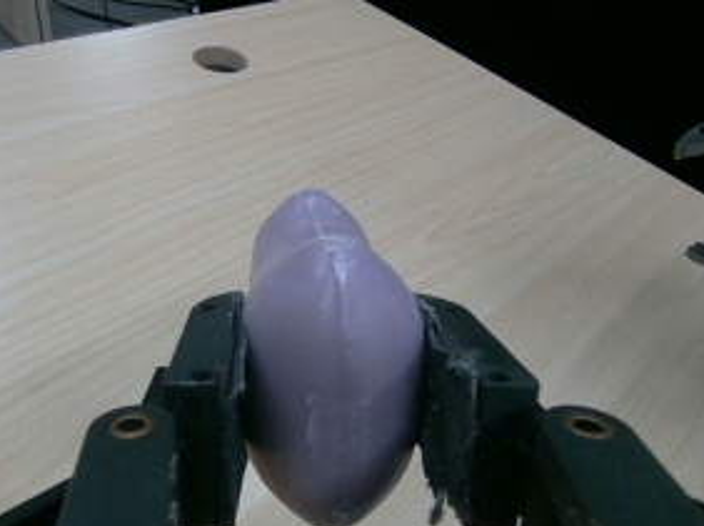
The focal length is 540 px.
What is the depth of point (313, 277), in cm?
8.4
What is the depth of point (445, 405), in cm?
8.3
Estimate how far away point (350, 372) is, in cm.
7.9
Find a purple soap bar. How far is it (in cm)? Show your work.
Pixel: (330, 310)
Endpoints: (252, 358), (421, 362)
Size in the image = √((421 − 252)² + (362 − 358)²) = 169 px
True size ≈ 2.7 cm
Distance = focal length × true size ÷ size in the image = 540 × 2.7 ÷ 169 = 8.6 cm
